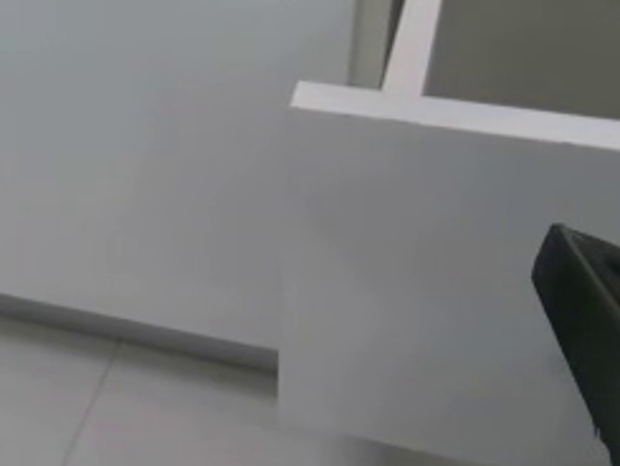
Measured from the camera, is pixel (408, 36) farther than pixel (474, 44)? Return a boolean. False
Range to pixel (67, 59)? Give it in inches. Number only. 23.1
Is pixel (125, 44) at a shallower depth than pixel (441, 272)? Return a boolean. False
Which is closer to where the photo was taken from, pixel (94, 333) or pixel (208, 219)? pixel (208, 219)
What is the distance between pixel (67, 59) and pixel (474, 44), measured point to point? Give it in inches. Number only. 12.0
